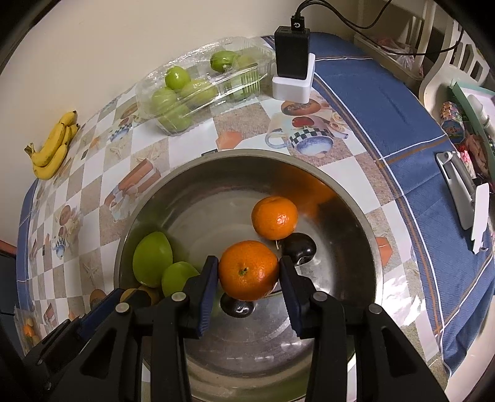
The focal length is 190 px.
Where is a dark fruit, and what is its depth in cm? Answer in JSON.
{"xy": [298, 246], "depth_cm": 14.1}
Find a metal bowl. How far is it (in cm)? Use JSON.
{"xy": [253, 357], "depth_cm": 13.5}
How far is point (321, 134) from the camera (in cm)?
19.0
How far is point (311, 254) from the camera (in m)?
0.138
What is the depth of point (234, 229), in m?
0.175
